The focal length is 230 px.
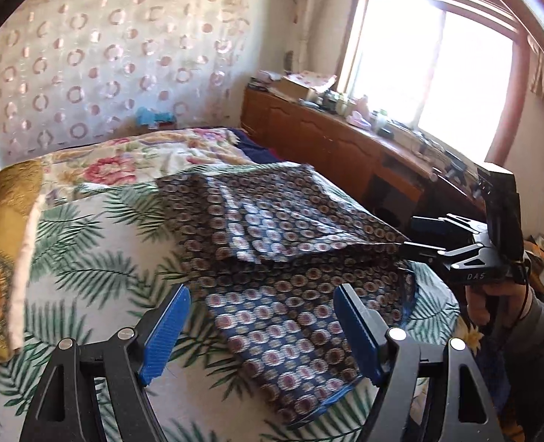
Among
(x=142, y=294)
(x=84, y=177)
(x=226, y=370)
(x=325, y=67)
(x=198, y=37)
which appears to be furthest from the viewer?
(x=325, y=67)

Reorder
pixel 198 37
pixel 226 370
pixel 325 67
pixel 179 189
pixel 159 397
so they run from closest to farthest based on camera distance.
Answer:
pixel 159 397, pixel 226 370, pixel 179 189, pixel 198 37, pixel 325 67

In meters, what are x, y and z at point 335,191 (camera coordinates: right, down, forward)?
(0.128, -0.059, 0.449)

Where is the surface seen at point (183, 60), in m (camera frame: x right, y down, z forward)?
(-0.707, -1.345, 1.473)

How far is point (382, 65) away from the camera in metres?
1.365

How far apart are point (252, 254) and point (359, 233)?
187mm

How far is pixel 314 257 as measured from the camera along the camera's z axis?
9.93 inches

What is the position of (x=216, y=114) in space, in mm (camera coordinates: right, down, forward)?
(-509, -1015, 1971)

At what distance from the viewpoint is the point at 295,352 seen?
161 millimetres

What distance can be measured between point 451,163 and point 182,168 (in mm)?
1432

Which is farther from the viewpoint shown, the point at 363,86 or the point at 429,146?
the point at 363,86

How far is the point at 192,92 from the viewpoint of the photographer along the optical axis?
170.4cm

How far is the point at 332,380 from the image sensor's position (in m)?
0.141

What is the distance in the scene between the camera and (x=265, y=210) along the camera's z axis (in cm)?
30.2

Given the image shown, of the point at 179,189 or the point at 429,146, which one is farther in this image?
the point at 429,146

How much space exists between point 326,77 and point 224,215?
1937mm

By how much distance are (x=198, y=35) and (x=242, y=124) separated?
101.5cm

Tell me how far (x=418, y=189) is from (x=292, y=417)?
129.1 cm

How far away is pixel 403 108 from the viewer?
1367 millimetres

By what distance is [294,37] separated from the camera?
1.689m

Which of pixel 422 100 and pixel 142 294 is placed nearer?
pixel 142 294

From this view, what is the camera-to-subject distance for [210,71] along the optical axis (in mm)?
1667

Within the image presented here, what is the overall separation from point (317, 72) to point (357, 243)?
6.660ft
